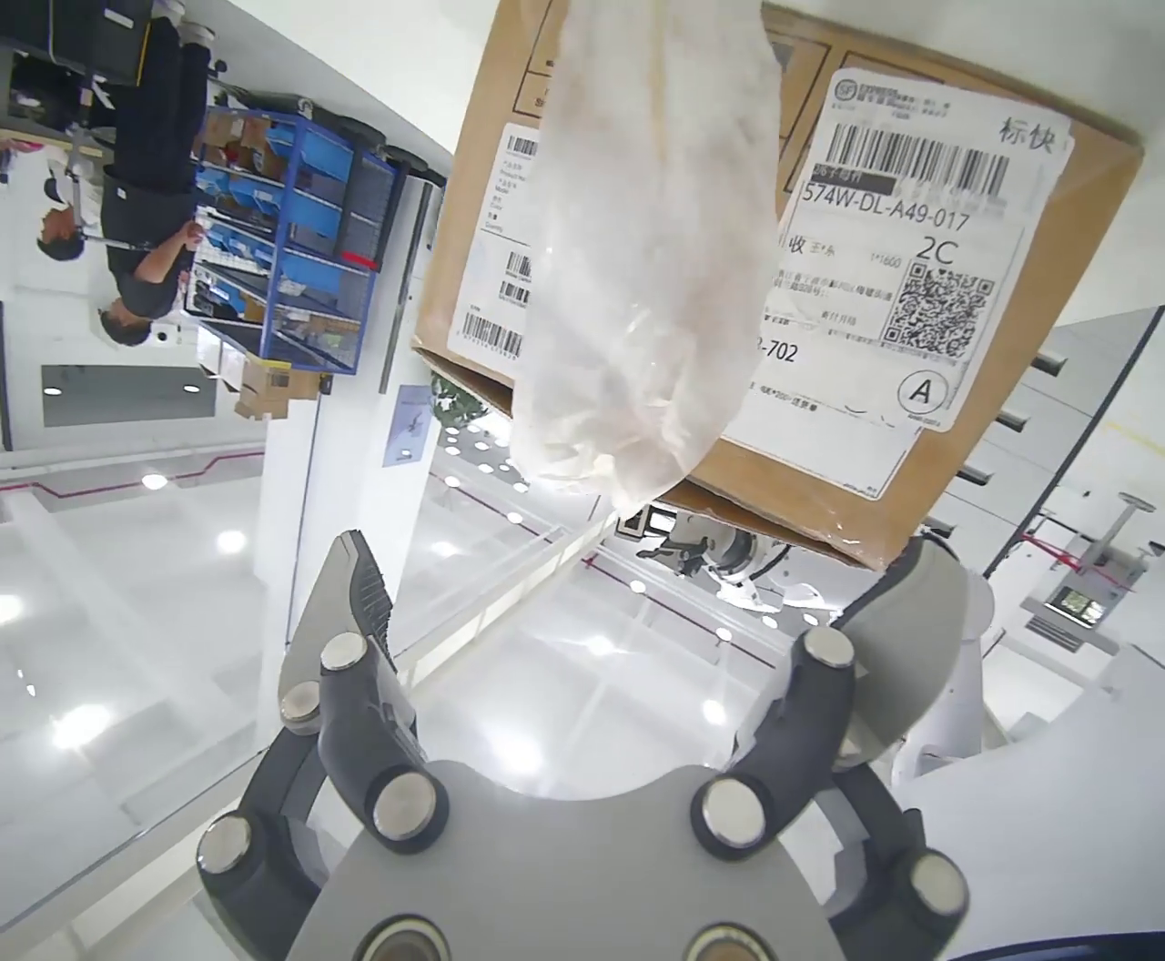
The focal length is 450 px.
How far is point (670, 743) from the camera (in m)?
4.016
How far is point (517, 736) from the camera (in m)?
3.721
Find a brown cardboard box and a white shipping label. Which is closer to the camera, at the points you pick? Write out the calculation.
Brown cardboard box: at (766, 495), depth: about 17.5 cm
White shipping label: at (924, 188), depth: about 13.3 cm
Depths: 13.3 < 17.5
Closer: white shipping label
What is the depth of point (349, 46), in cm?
31.7
